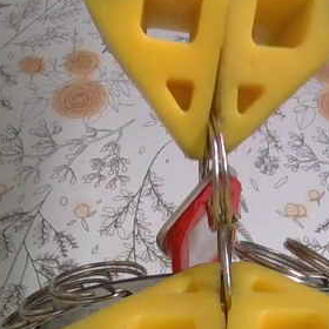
**Question:** depth check: the spot at pixel <99, 192> vs the spot at pixel <149, 13>, which is farther
**Answer:** the spot at pixel <99, 192>

**Question:** Could you estimate how much farther the spot at pixel <181, 172> is from the camera than the spot at pixel <180, 101> (centimeters)? Roughly is fine.
**Answer:** 23 centimetres

**Question:** At what distance from the camera does the spot at pixel <43, 252> appear (centimeters)? Roughly is fine.
**Answer:** 28 centimetres

**Question:** From the camera, how far is the spot at pixel <52, 119> (centimeters)? Roughly is fine.
**Answer:** 34 centimetres

**Question:** Depth estimate for the spot at pixel <145, 105>, please. I need it in centimeters. Roughly is fine.
**Answer:** 35 centimetres

**Question:** What's the 3D distance the spot at pixel <180, 101> to the spot at pixel <52, 119> (centimeters)? Roughly is fine.
**Answer:** 27 centimetres

